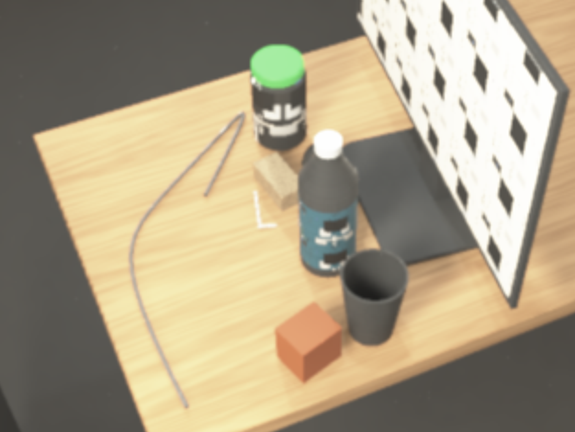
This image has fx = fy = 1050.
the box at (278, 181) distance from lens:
1.35m
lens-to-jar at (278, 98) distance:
1.34m
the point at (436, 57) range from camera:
1.18m
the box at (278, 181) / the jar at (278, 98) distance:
0.11m
